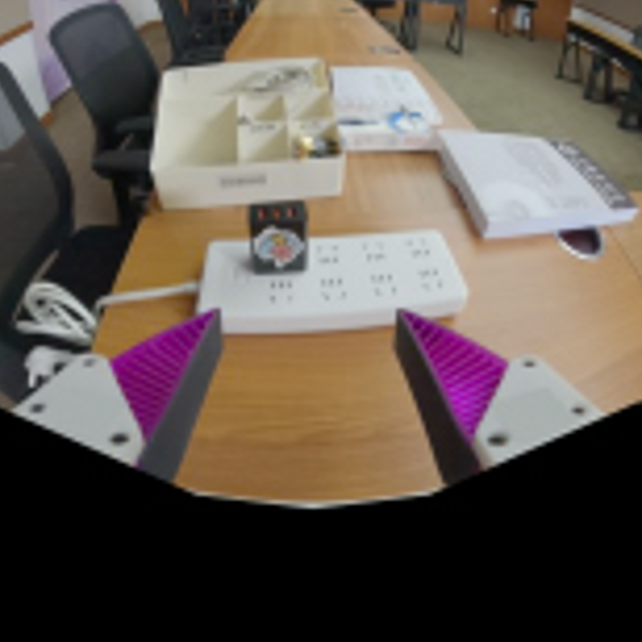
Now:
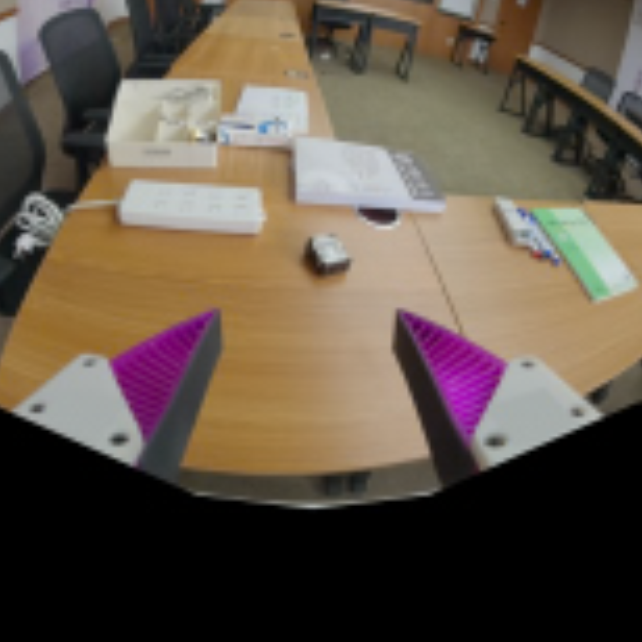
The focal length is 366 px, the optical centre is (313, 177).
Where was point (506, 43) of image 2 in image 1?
[548, 8]
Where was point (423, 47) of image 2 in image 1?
[469, 19]
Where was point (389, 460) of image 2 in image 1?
out of view
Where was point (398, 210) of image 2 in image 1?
[597, 228]
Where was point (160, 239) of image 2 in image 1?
[291, 356]
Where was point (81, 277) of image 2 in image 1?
hidden
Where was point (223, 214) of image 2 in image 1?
[403, 294]
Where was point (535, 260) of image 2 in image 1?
out of view
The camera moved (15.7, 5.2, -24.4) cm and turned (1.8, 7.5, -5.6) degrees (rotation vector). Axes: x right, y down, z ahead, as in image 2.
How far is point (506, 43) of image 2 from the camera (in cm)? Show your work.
Match in image 1: (548, 8)
Lens distortion: too large to triangulate
Depth by eye ≈ 585.7 cm
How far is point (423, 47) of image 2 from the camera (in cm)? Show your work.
Match in image 1: (469, 19)
Lens distortion: too large to triangulate
Depth by eye ≈ 570.1 cm
